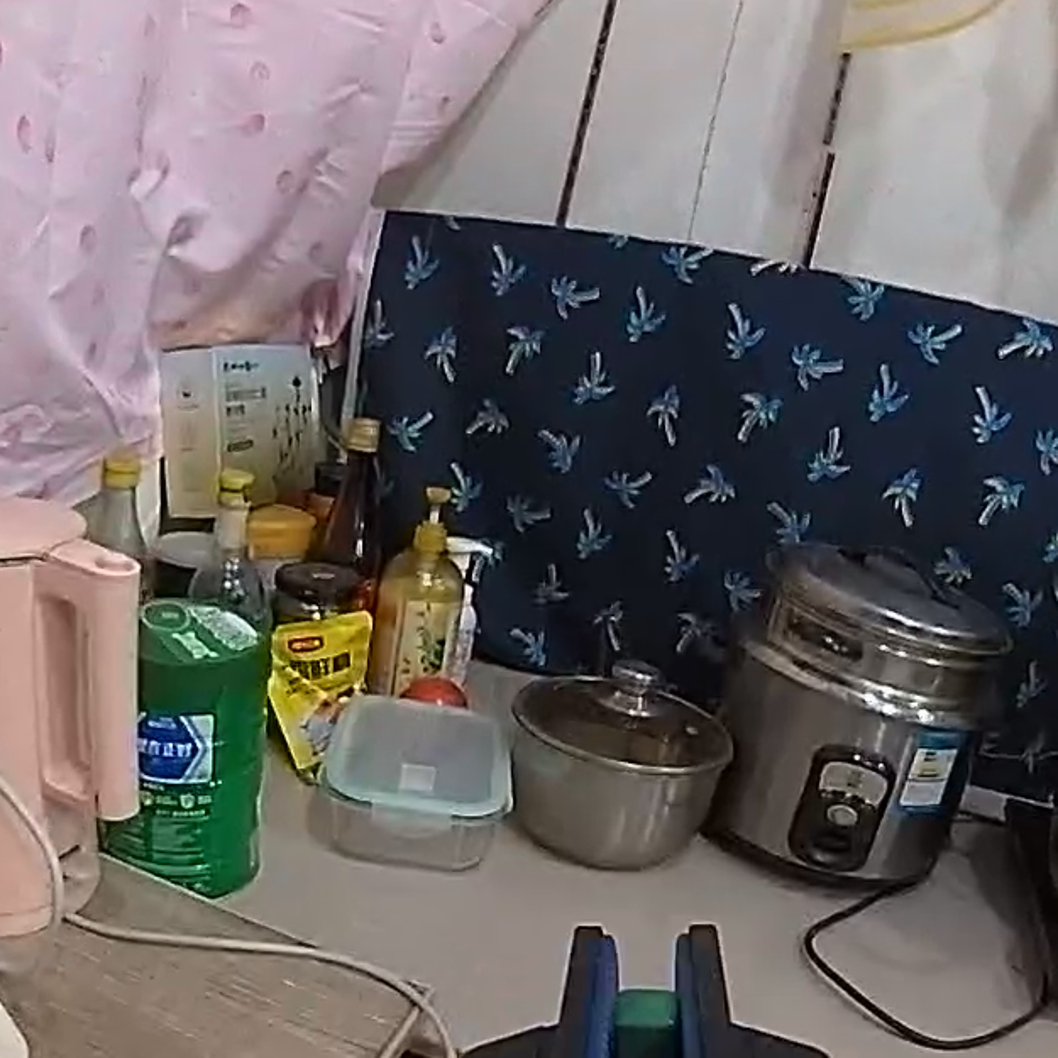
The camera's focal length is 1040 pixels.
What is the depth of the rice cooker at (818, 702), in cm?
90.6
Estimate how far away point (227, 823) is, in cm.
67.1
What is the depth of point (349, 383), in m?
1.141
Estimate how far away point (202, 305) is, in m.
0.869
